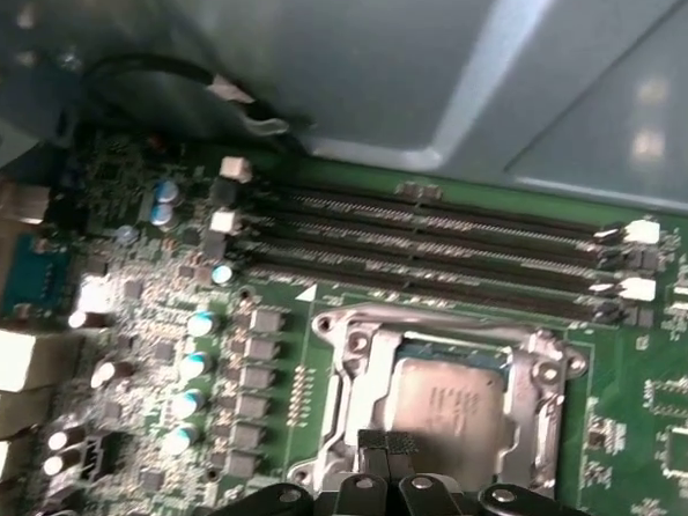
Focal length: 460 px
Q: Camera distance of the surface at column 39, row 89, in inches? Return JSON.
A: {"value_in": 5.1}
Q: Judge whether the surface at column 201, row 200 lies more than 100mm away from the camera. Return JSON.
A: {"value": true}
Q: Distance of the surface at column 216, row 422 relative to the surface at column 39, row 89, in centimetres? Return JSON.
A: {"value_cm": 12.1}
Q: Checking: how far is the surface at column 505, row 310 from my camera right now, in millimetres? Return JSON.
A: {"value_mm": 171}
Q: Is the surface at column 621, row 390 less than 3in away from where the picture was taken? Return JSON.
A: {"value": false}
